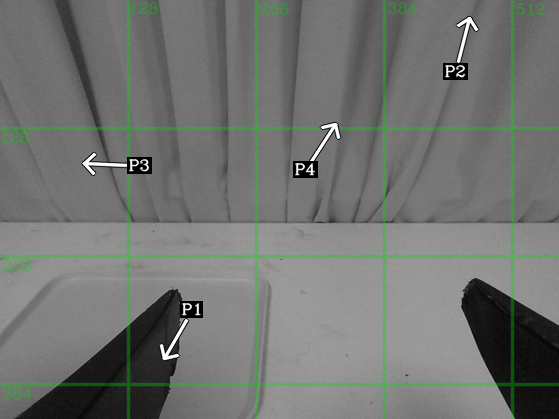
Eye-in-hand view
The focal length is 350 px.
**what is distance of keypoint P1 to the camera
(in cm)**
As far as I can tell, keypoint P1 is 8.7 cm from the camera.

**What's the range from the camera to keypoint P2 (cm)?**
The depth of keypoint P2 is 43.0 cm.

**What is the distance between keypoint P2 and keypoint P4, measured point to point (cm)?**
Keypoint P2 and keypoint P4 sit about 20.6 cm from each other.

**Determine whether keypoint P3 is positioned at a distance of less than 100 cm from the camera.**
Yes.

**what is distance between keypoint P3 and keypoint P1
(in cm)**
The real-world distance between keypoint P3 and keypoint P1 is approximately 56.9 cm.

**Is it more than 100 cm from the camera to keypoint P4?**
No.

